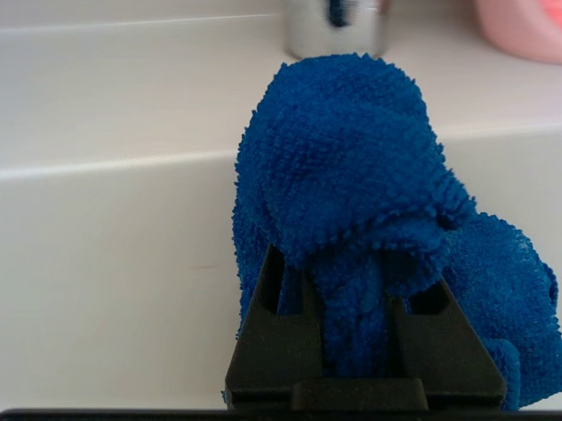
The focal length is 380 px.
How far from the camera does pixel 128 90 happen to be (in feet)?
0.559

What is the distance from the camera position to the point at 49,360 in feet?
0.545

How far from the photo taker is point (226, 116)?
0.501 ft

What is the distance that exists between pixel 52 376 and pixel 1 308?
0.037 m

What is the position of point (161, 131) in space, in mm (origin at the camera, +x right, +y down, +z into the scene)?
(-46, -31, 150)

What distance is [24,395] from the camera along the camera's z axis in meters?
0.171

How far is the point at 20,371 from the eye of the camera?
0.551ft

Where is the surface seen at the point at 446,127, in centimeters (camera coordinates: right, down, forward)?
(6.4, -3.2, 14.2)

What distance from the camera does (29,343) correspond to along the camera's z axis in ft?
0.539

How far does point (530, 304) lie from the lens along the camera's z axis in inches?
4.56

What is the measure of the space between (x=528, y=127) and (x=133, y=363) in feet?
0.608

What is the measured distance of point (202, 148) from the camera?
0.145 metres

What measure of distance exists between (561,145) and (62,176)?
0.177 metres

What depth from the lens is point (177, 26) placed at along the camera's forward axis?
200mm

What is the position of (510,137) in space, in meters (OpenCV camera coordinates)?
(0.084, -0.027, 0.133)

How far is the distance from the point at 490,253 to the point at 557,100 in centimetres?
6.9
